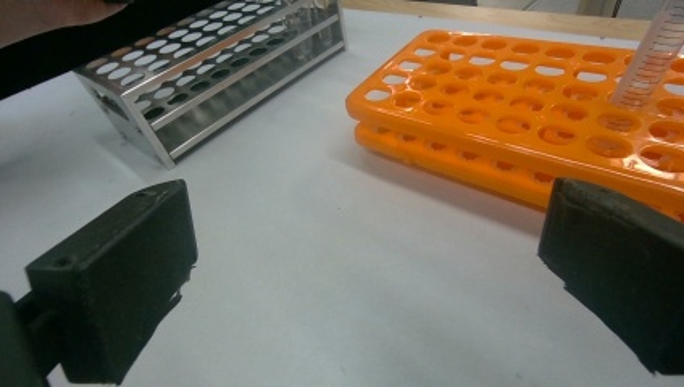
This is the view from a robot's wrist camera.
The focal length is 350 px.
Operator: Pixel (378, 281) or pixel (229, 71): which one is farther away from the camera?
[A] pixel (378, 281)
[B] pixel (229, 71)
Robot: [B] pixel (229, 71)
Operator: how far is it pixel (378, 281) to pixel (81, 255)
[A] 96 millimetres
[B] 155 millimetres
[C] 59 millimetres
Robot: [B] 155 millimetres
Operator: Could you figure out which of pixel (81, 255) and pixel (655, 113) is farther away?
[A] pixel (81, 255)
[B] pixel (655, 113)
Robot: [B] pixel (655, 113)
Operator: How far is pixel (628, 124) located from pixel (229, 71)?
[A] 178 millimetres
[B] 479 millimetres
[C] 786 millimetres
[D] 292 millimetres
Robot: [D] 292 millimetres
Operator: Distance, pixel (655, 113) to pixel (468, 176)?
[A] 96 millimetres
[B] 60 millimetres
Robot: [A] 96 millimetres
